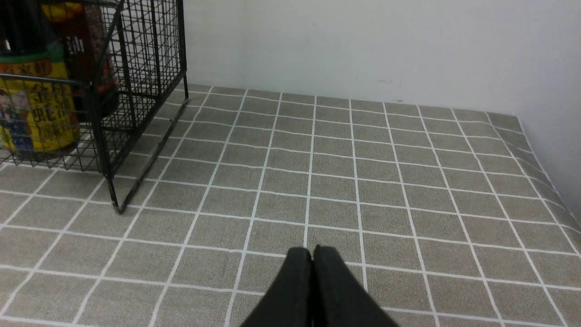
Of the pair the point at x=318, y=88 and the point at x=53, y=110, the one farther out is the point at x=318, y=88.
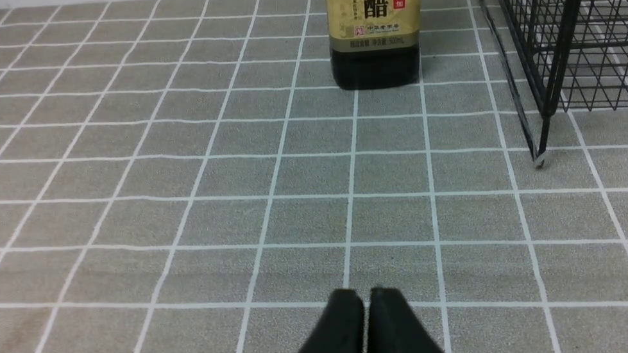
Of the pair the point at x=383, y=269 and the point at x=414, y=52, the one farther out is the point at x=414, y=52.
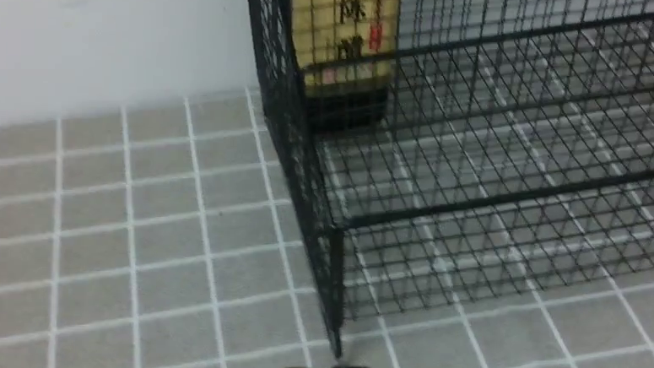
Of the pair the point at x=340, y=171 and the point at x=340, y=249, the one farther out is the point at x=340, y=171.
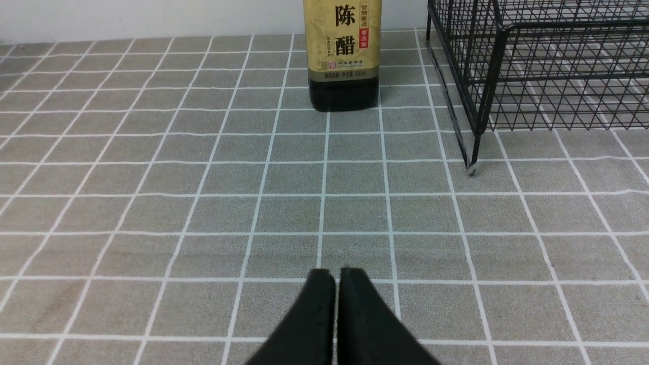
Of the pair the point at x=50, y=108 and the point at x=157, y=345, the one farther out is the point at x=50, y=108.
